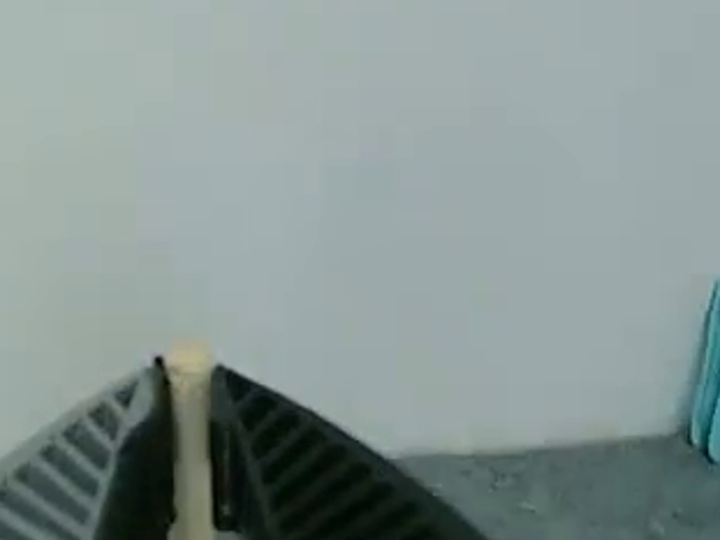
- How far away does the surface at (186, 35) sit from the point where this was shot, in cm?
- 41.0 cm.
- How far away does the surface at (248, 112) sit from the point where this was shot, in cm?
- 44.6 cm.
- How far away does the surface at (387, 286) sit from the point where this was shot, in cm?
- 52.8 cm.
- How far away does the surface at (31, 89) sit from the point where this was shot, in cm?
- 39.9 cm.
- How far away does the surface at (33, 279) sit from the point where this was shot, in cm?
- 45.8 cm.
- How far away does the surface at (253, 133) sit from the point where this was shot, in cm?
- 45.2 cm.
